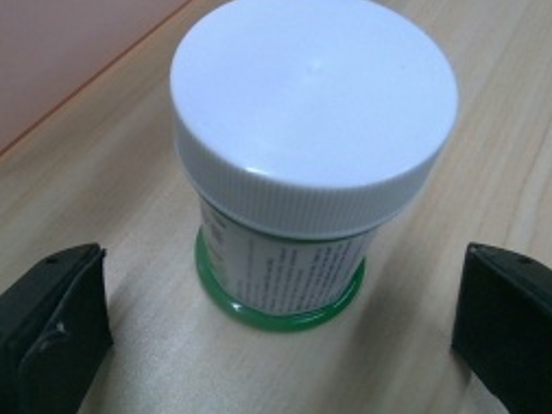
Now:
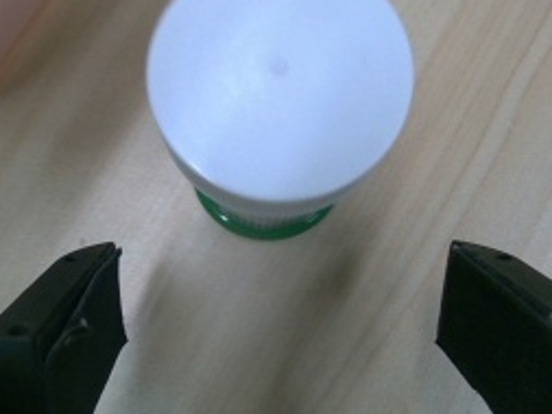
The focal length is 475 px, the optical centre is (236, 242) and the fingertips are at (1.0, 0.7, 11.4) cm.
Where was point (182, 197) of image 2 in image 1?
[183, 282]
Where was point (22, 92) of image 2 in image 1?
[25, 173]
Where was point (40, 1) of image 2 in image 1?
[61, 96]
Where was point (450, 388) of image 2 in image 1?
out of view
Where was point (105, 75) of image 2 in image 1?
[114, 162]
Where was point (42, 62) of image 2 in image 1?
[52, 148]
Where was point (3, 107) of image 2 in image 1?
[0, 186]
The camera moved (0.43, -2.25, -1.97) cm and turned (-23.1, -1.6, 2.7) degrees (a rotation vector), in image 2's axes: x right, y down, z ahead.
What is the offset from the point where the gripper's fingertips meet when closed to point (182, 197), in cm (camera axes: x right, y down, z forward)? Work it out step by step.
In image 1: (183, 282)
Lens distortion: small
With the camera's turn undone = (183, 282) rotated by (23.1, 1.6, -2.7) degrees = (192, 88)
Shift in y = 88 − 197 = -109 px
Pixels from centre = 88 − 242 = -154 px
Depth = (focal length × move down − pixels from centre × move ahead) ÷ shift = (475 × (-2.25) − (-154) × (-1.97)) ÷ (-109) = (-1068.75 − 303.38) ÷ (-109) = -1372.13 ÷ (-109) = 12.6 cm
Right of the camera = (x − centre x) × depth ÷ focal length = (182 − 236) × 12.6 ÷ 475 = -1.4 cm
Down from the camera = (y − centre y) × depth ÷ focal length = (197 − 242) × 12.6 ÷ 475 = -1.2 cm
From the fingertips = (right, down, depth) − fingertips = (-1.4, -1.2, 12.6) − (1.0, 0.7, 11.4) = (-2.4, -1.9, 1.2) cm
Between the fingers? no
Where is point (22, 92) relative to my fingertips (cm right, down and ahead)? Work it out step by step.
In image 1: (25, 173)
Lens distortion: small
With the camera's turn undone = (25, 173) rotated by (23.1, 1.6, -2.7) degrees = (2, -33)
Shift in y = -33 − 92 = -125 px
Pixels from centre = -33 − 242 = -275 px
Depth = (focal length × move down − pixels from centre × move ahead) ÷ shift = (475 × (-2.25) − (-275) × (-1.97)) ÷ (-125) = (-1068.75 − 541.75) ÷ (-125) = -1610.5 ÷ (-125) = 12.9 cm
Right of the camera = (x − centre x) × depth ÷ focal length = (22 − 236) × 12.9 ÷ 475 = -5.8 cm
Down from the camera = (y − centre y) × depth ÷ focal length = (92 − 242) × 12.9 ÷ 475 = -4.1 cm
From the fingertips = (right, down, depth) − fingertips = (-5.8, -4.1, 12.9) − (1.0, 0.7, 11.4) = (-6.8, -4.8, 1.5) cm
Between the fingers? no
